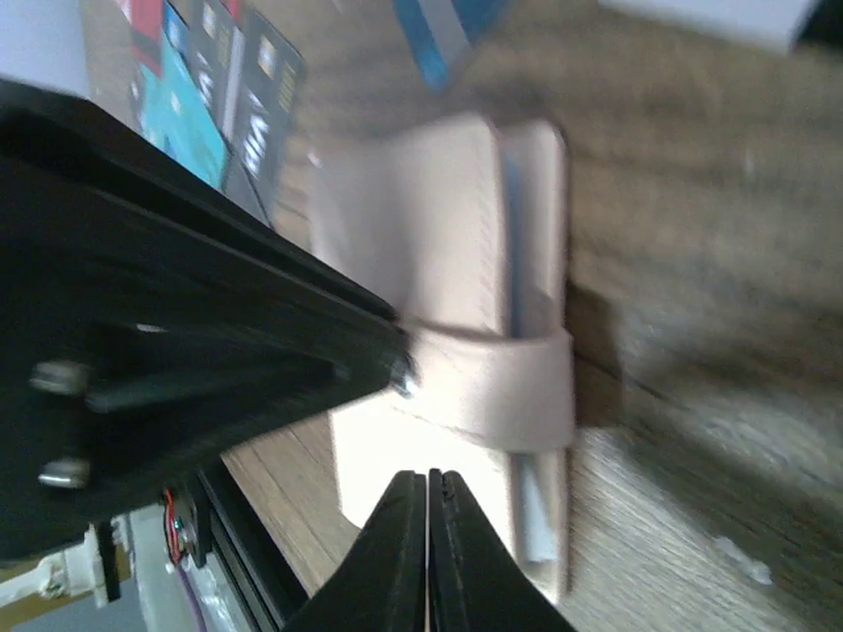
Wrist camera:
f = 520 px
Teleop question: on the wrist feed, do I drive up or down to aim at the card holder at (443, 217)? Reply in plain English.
That's a move up.
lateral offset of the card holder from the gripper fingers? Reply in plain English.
About 0.003 m right.
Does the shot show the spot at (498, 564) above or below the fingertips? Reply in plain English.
The spot at (498, 564) appears below the fingertips in the shot.
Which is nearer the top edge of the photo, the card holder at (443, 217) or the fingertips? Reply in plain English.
The card holder at (443, 217) is closer to the top edge than the fingertips.
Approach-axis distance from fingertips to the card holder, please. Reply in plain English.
0.032 m more.
